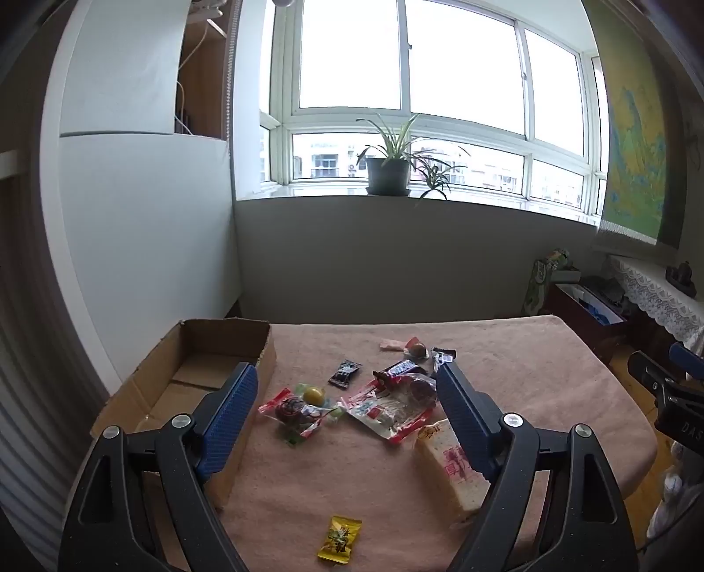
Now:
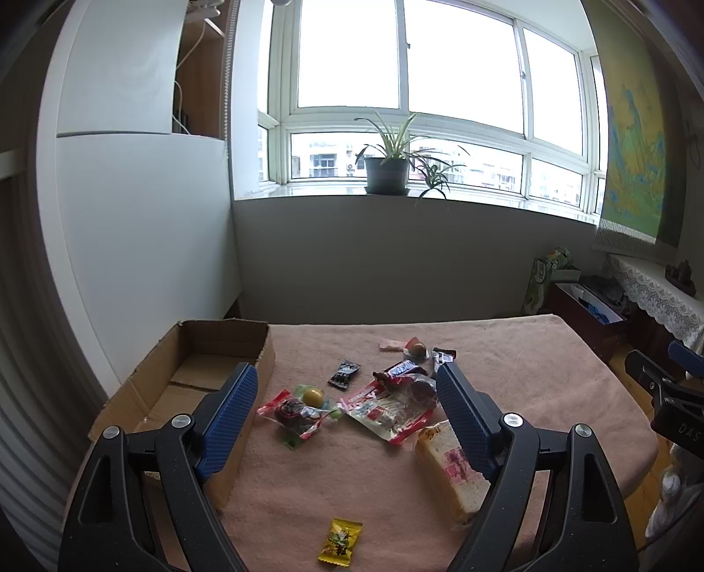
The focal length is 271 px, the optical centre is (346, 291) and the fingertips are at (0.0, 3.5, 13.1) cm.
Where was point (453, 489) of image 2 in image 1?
[452, 488]
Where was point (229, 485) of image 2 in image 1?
[230, 483]
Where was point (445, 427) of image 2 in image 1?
[444, 425]
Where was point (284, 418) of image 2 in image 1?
[284, 416]
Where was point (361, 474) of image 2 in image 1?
[359, 472]
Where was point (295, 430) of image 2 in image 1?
[296, 429]
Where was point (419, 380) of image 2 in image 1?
[419, 380]
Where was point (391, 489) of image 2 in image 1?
[390, 487]
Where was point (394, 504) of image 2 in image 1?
[393, 502]
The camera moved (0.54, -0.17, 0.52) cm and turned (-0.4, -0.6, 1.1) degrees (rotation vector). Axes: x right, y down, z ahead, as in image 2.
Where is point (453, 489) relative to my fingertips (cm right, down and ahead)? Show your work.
Same point in image 1: (452, 488)
Lens distortion: too large to triangulate
Depth: about 17.6 cm
Right of the camera: about 9.4 cm
Down from the camera: about 17.3 cm
From the fingertips = (right, down, depth) - fingertips = (9.4, 17.3, 17.6) - (0.0, 3.5, 13.1) = (9.4, 13.8, 4.5) cm
If I closed now, would that point be between the fingertips? no
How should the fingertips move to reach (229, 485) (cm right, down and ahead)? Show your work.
Same point in image 1: (230, 483)
Lens distortion: too large to triangulate
Depth: about 19.1 cm
Right of the camera: about -11.1 cm
Down from the camera: about 18.4 cm
From the fingertips = (right, down, depth) - fingertips = (-11.1, 18.4, 19.1) - (0.0, 3.5, 13.1) = (-11.1, 14.9, 6.0) cm
If I closed now, would that point be between the fingertips? no
